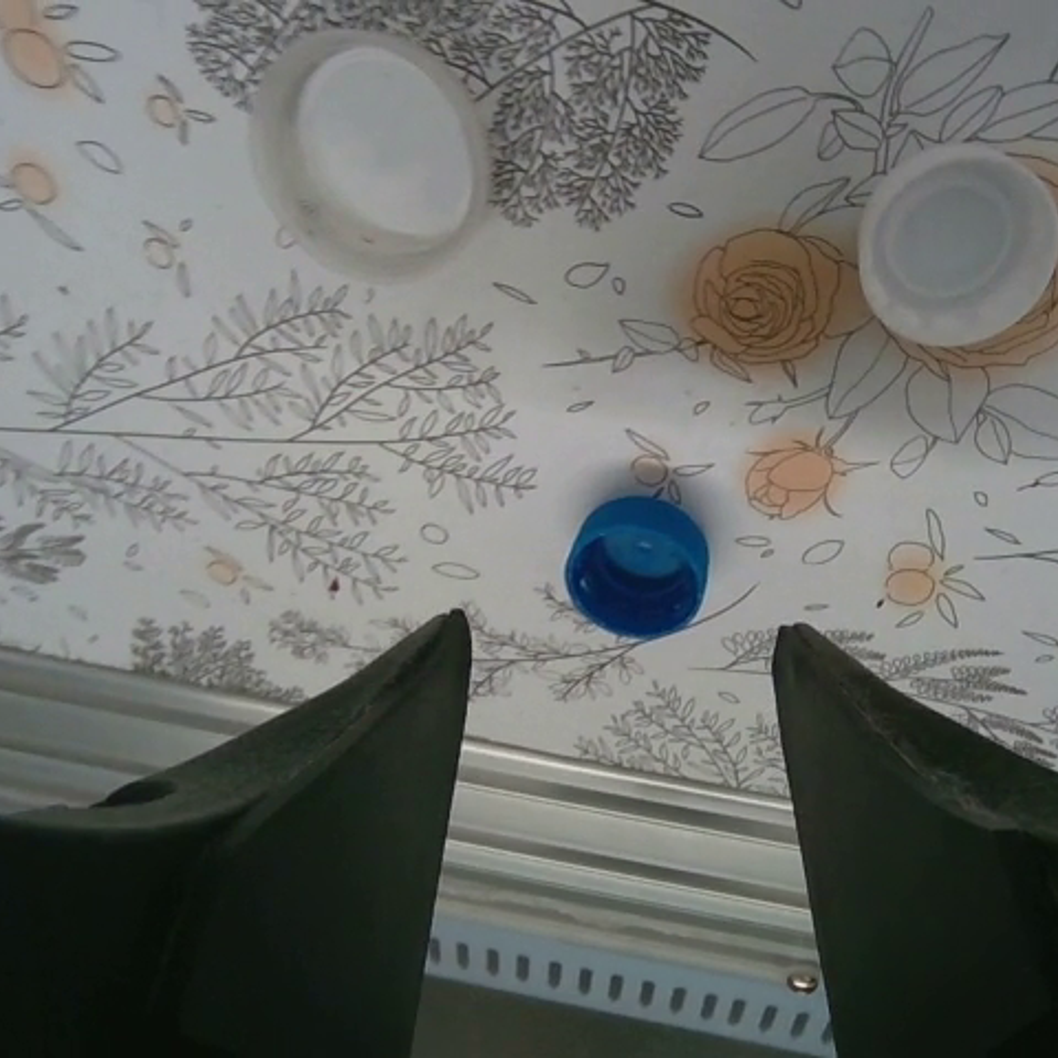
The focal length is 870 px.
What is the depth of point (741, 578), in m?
0.199
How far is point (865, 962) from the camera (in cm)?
9.1
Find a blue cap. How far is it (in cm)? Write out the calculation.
Pixel: (638, 565)
Endpoints: (567, 567), (708, 567)
Span in the image = 708 − 567 = 141 px
Real span ≈ 3.1 cm
Depth = focal length × real span / span in the image = 870 × 3.1 / 141 = 19.1 cm
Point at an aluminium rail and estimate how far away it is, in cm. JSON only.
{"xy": [583, 829], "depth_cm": 26.3}
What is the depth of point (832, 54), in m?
0.139
